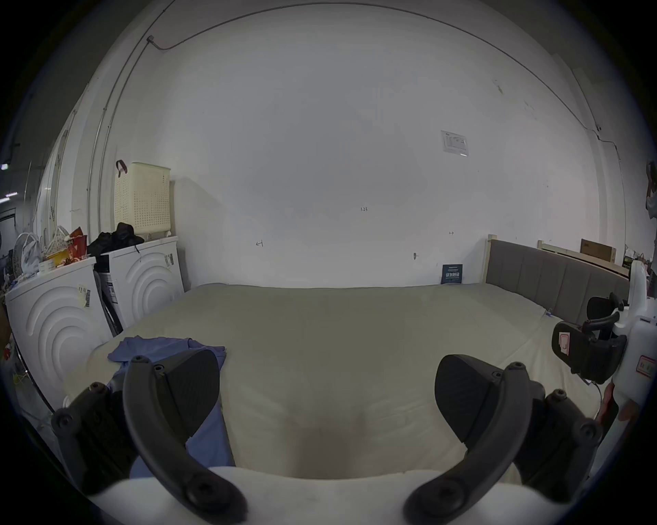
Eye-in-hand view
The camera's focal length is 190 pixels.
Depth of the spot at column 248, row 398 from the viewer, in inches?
14.1 inches
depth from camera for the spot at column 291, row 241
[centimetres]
114.8 centimetres
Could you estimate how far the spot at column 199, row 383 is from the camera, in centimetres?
6.3 centimetres
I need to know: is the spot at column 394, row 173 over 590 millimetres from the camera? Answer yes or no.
Yes
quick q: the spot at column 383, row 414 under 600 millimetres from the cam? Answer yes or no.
Yes
